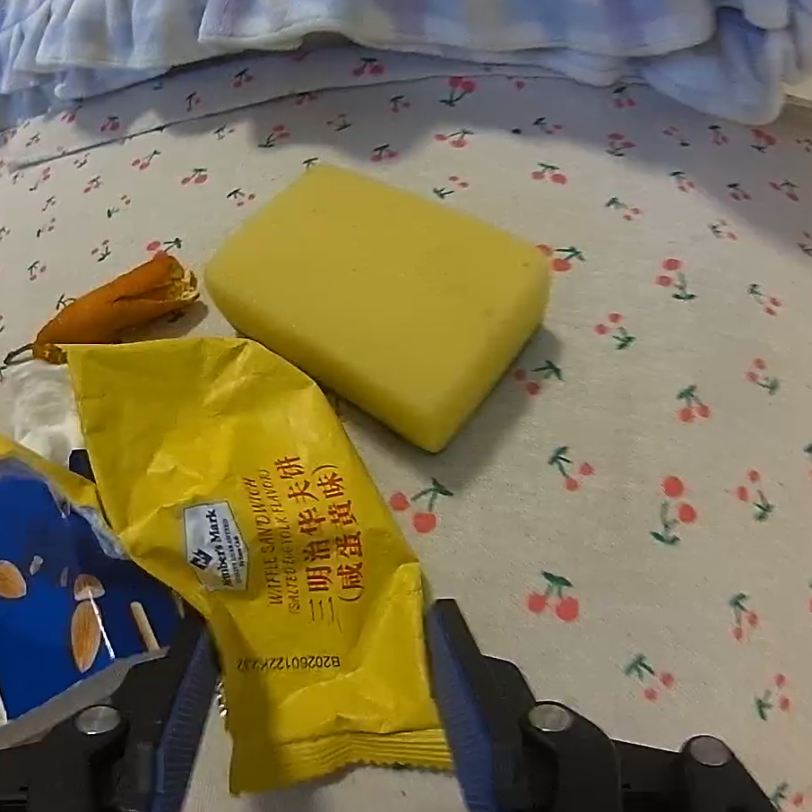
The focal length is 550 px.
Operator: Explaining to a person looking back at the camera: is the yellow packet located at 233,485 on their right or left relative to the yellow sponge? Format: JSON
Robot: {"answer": "right"}
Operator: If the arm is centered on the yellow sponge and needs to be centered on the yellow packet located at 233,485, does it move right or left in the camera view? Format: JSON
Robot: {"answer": "left"}
